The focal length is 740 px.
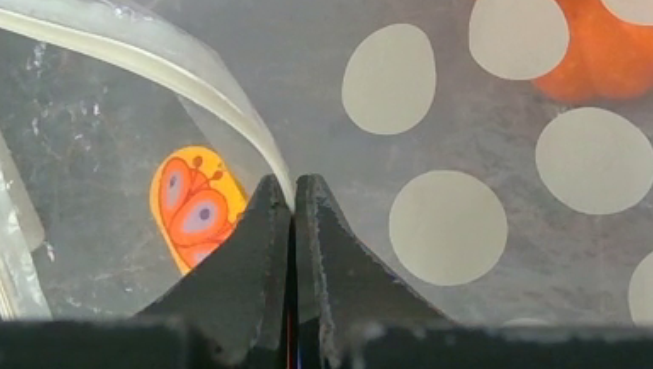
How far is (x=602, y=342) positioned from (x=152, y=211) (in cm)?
29.2

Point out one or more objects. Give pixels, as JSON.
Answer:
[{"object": "zip-top bag", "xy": [470, 140]}]

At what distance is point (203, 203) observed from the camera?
0.302 metres

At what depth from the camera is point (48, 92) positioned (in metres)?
0.379

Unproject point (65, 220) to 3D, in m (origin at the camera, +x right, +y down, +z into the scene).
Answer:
(-0.127, 0.017, 0.358)

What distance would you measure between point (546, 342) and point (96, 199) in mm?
341

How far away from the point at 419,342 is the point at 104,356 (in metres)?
0.014

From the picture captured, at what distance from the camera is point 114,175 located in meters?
0.354

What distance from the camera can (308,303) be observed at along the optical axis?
0.285 feet

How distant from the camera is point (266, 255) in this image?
10.1cm

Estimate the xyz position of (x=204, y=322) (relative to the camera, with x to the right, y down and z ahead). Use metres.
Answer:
(-0.013, 0.014, 0.078)

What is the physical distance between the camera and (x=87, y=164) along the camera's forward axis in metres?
0.360

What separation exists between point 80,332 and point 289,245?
0.074 meters

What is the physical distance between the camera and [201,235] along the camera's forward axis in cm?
30.1

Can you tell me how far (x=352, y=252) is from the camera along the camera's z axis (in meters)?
0.103
